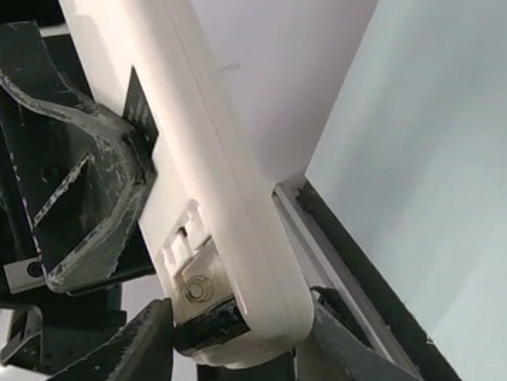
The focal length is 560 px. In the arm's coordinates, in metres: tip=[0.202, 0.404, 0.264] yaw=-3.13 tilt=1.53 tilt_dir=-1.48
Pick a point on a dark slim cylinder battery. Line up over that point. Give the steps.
Dark slim cylinder battery: at (212, 324)
Where the gripper would land: right of the picture
Offset right in the picture ≈ 0.013 m, after correcting for the viewing angle (in raw pixels, the point is left of the landing spot)
Offset up in the picture ≈ -0.011 m
Picture right, in the arm's axes = (cos(yaw), sin(yaw)) = (cos(-3.13), sin(-3.13)) = (-1.000, -0.012)
Picture up, in the arm's axes = (-sin(yaw), cos(yaw)) = (0.012, -1.000)
Move = offset right × picture right + offset up × picture up = 0.013 × (-1.000, -0.012) + (-0.011) × (0.012, -1.000) = (-0.013, 0.011) m
Goal = tip + move = (0.202, 0.404) + (-0.013, 0.011) = (0.189, 0.415) m
Distance to move = √((-0.013)² + 0.011²) = 0.017 m
Lined up to begin with (within 0.02 m)? 0.017 < 0.02, so yes
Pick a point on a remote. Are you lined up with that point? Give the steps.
Remote: at (191, 117)
Where the gripper would land: right of the picture
Offset right in the picture ≈ 0.044 m, after correcting for the viewing angle (in raw pixels, the point is left of the landing spot)
Offset up in the picture ≈ 0.018 m
Picture right, in the arm's axes = (cos(yaw), sin(yaw)) = (cos(-3.13), sin(-3.13)) = (-1.000, -0.012)
Picture up, in the arm's axes = (-sin(yaw), cos(yaw)) = (0.012, -1.000)
Move = offset right × picture right + offset up × picture up = 0.044 × (-1.000, -0.012) + 0.018 × (0.012, -1.000) = (-0.044, -0.019) m
Goal = tip + move = (0.202, 0.404) + (-0.044, -0.019) = (0.158, 0.385) m
Distance to move = √((-0.044)² + (-0.019)²) = 0.048 m
Lined up (within 0.02 m)? 0.048 ≥ 0.02, so no
